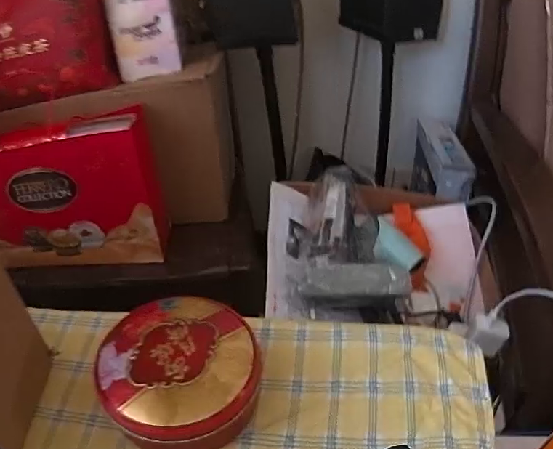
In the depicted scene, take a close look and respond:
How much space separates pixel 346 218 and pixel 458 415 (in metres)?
0.41

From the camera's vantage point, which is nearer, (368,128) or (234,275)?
(234,275)

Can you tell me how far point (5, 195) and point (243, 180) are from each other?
0.46 m

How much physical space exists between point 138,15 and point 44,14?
0.455ft

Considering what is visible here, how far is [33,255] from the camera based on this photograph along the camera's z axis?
26.23 inches

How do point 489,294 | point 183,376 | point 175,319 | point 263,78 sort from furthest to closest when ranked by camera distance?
point 263,78
point 489,294
point 175,319
point 183,376

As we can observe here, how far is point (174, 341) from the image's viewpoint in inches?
11.22

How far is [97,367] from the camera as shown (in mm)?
272

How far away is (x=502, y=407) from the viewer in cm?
49.2

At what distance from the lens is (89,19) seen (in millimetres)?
559

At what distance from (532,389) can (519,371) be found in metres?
0.04

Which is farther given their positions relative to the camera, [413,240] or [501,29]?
[501,29]

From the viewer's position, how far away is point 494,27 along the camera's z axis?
32.31 inches

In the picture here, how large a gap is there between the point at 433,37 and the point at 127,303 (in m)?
0.75

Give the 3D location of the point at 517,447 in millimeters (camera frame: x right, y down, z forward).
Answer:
(245, 194, 346)

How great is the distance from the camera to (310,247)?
2.139 ft

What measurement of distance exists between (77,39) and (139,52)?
0.332 feet

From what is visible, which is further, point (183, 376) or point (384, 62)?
point (384, 62)

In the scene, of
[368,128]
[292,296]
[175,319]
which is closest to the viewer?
[175,319]

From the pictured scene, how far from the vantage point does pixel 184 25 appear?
0.69 m

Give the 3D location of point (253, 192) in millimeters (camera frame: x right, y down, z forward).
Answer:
(-52, -74, 1048)

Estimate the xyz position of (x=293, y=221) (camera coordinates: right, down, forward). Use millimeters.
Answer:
(27, -4, 691)

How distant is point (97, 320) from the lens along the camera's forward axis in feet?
1.20
